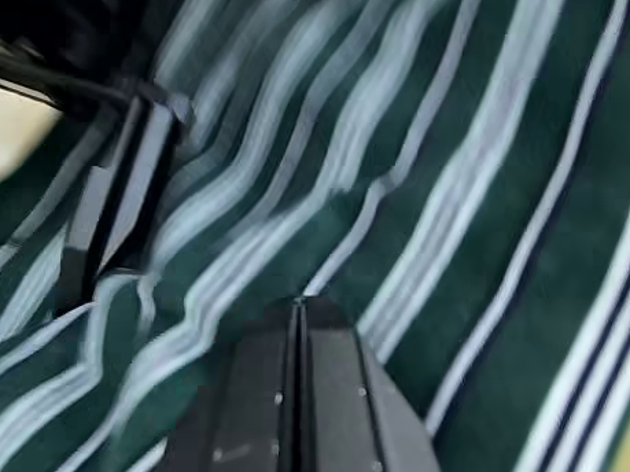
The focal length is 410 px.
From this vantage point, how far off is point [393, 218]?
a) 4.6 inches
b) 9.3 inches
a)
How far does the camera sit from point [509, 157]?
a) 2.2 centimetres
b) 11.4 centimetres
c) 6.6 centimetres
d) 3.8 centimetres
b)
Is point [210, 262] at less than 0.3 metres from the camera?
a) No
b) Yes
b)
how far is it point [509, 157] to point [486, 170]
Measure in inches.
0.3 inches
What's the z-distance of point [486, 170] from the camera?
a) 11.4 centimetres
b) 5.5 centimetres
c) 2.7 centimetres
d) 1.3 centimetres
a)
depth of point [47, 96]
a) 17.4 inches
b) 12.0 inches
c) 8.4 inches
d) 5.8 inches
d)
